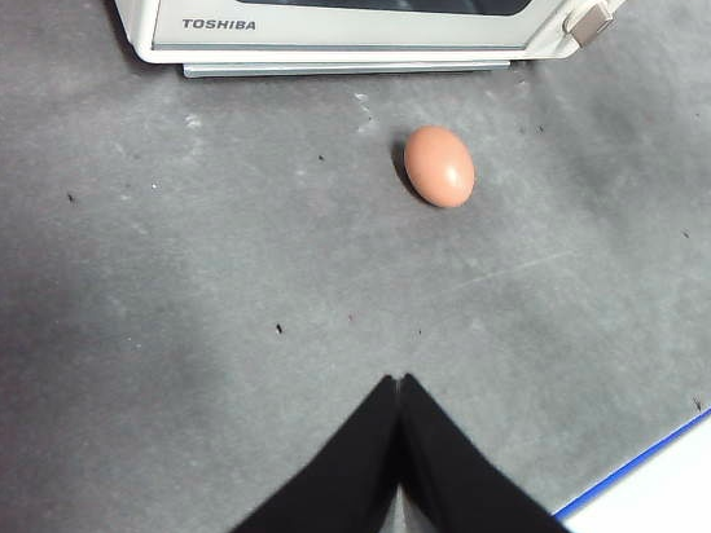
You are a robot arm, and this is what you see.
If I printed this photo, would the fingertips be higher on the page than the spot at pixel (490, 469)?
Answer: yes
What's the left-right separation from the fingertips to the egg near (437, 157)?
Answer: right by 0.9 inches
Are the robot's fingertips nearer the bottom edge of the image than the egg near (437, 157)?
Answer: yes
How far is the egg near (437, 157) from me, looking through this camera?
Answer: around 15.3 inches
